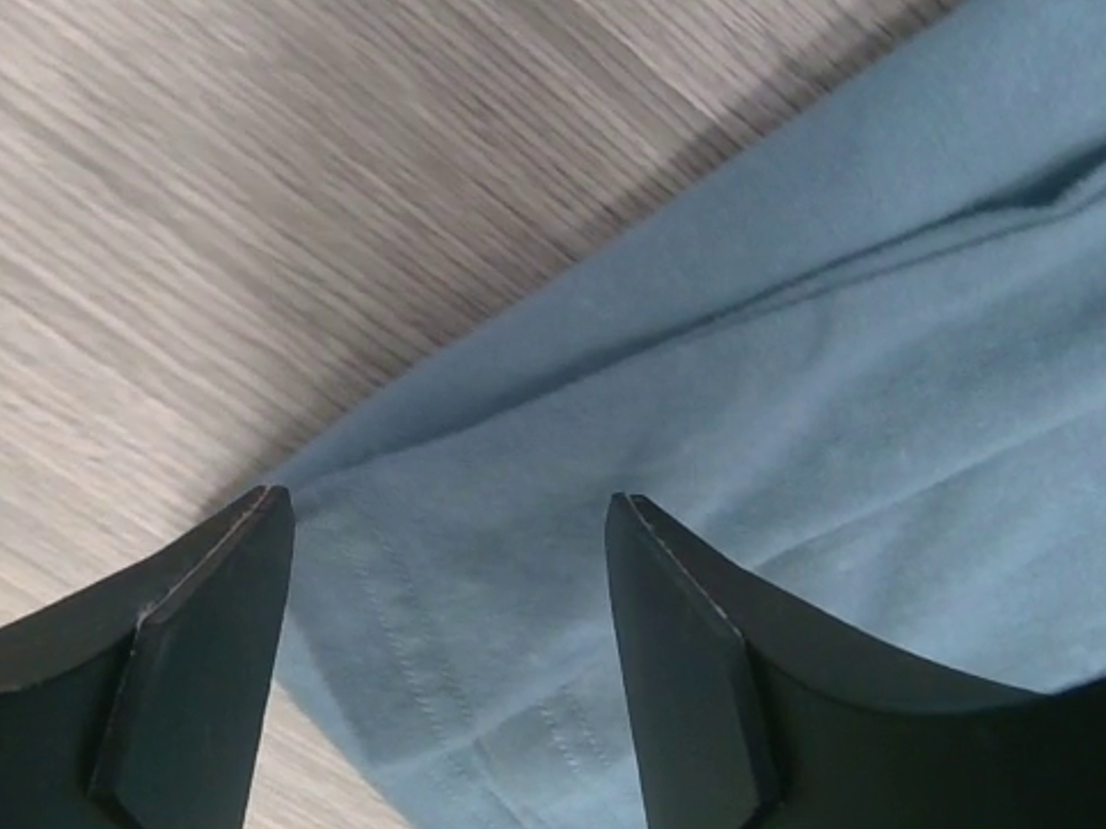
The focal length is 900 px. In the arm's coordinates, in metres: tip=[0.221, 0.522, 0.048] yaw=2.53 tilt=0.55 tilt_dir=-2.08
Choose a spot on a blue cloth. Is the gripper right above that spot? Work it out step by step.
Blue cloth: at (885, 358)
Spot straight below the gripper: (450, 469)
Gap right in the image ≈ 0.073 m
Gap up in the image ≈ 0.024 m
Image right, in the arm's axes = (cos(yaw), sin(yaw)) = (cos(2.53), sin(2.53)) = (-0.819, 0.574)
Image up, in the arm's axes = (-sin(yaw), cos(yaw)) = (-0.574, -0.819)
Move = gap right × image right + gap up × image up = 0.073 × (-0.819, 0.574) + 0.024 × (-0.574, -0.819) = (-0.074, 0.022) m
Goal = tip + move = (0.221, 0.522) + (-0.074, 0.022) = (0.147, 0.544) m
Distance to move = √((-0.074)² + 0.022²) = 0.077 m
Lined up (within 0.02 m)? 0.077 ≥ 0.02, so no
